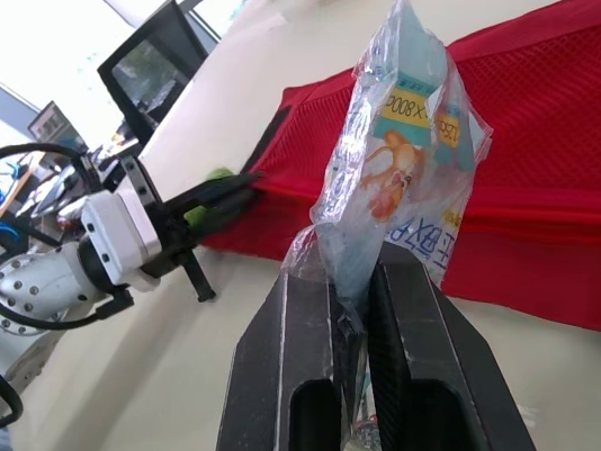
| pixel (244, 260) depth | 337 mm. |
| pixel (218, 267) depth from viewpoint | 355 mm. |
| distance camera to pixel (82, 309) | 322 mm. |
